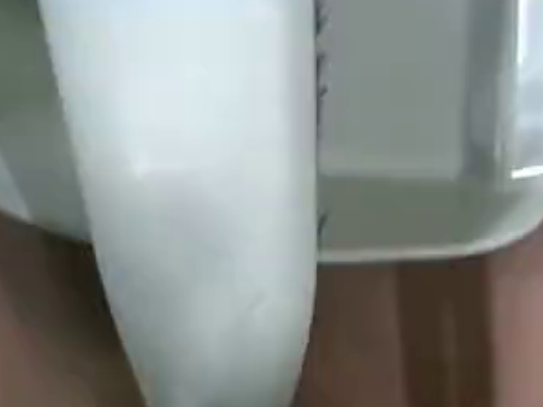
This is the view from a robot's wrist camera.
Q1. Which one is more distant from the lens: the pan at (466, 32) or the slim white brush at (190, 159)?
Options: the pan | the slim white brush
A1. the pan

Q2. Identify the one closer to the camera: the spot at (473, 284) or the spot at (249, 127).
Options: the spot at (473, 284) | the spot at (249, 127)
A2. the spot at (249, 127)

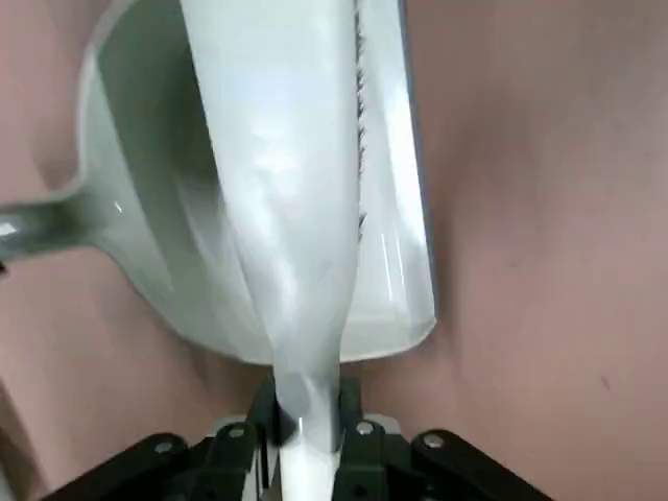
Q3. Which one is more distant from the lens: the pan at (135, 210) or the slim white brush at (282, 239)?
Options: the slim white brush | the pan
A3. the pan

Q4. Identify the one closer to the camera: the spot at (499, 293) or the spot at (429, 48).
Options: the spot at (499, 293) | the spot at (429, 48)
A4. the spot at (429, 48)

